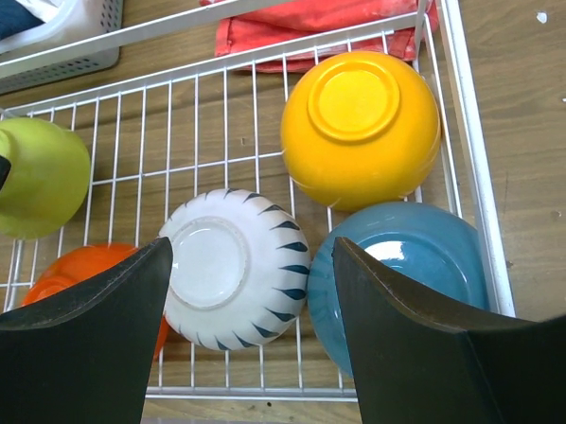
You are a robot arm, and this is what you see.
Prompt: If a grasp were aimed at the exact centre of this view, on which side of the gripper would the teal bowl seen at (417, 238) be, left or right?
Response: right

Prompt: To protect a centred gripper from the teal bowl seen at (417, 238), on which side should a bumper pad go, right or left?
Response: right

